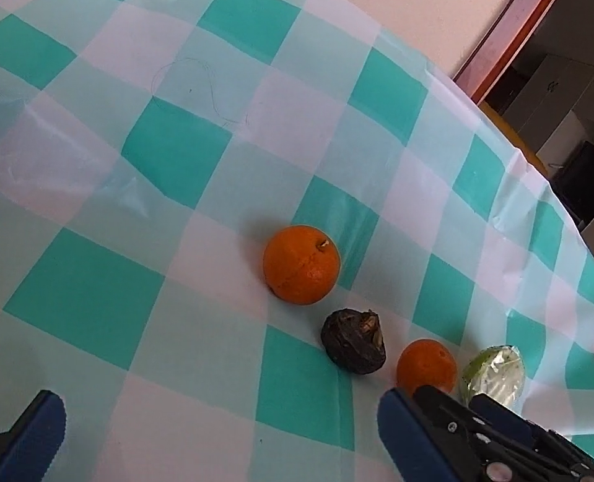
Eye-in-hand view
1. I want the one farther from the camera, point (485, 330) or point (31, 362). Tell me briefly.
That would be point (485, 330).
2. Which is nearer to us in this shot, point (42, 330) or point (403, 44)? Tell me briefly.
Closer: point (42, 330)
3. Checking: how far is point (484, 167) from my camera right now in mm? Tell me briefly.
305 millimeters.
4. I'm wondering how far point (31, 362) is from point (42, 330). In mm, please. Tell me briefly.
approx 15 millimeters
5. closer to camera: point (139, 331) or point (451, 296)? Tell me briefly.
Point (139, 331) is nearer the lens.
